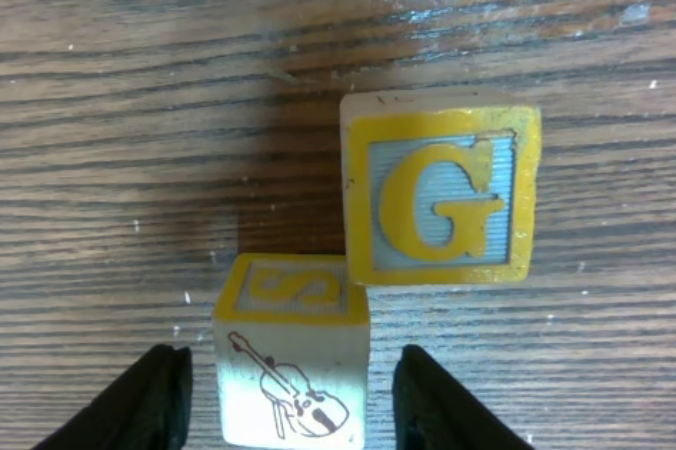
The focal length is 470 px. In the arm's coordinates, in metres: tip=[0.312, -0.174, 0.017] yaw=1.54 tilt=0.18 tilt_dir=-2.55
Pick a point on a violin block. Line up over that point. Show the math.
Violin block: at (292, 312)
Where the gripper would land: (272, 372)
Error right in the image ≈ 0.005 m
Error up in the image ≈ 0.015 m
Image right, in the arm's axes = (cos(yaw), sin(yaw)) = (cos(1.54), sin(1.54)) = (0.031, 1.000)
Image up, in the arm's axes = (-sin(yaw), cos(yaw)) = (-1.000, 0.031)
Move = error right × image right + error up × image up = 0.005 × (0.031, 1.000) + 0.015 × (-1.000, 0.031) = (-0.015, 0.005) m
New position = tip + move = (0.312, -0.174) + (-0.015, 0.005) = (0.297, -0.169) m
Length of the move = √((-0.015)² + 0.005²) = 0.016 m
Lined up already (within 0.02 m)? 0.016 < 0.02, so yes
